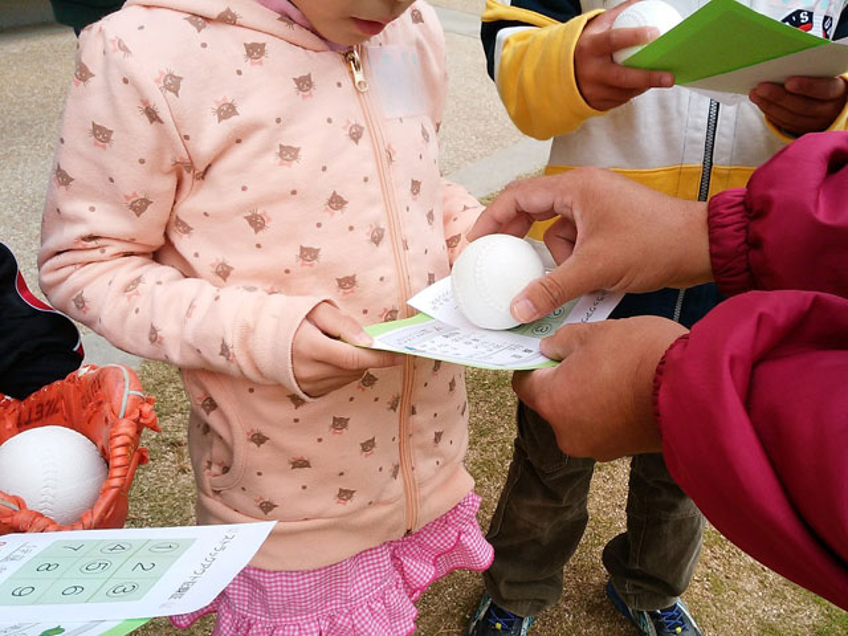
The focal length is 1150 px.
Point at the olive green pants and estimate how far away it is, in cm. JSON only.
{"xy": [563, 518], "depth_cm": 122.3}
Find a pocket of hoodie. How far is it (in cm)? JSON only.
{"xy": [219, 431], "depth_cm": 92.6}
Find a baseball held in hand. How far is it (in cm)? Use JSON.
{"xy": [493, 278], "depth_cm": 88.3}
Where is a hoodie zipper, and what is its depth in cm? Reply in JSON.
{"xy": [403, 280], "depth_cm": 93.0}
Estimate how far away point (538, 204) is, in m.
0.946
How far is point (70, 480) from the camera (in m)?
0.851
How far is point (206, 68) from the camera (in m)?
0.838
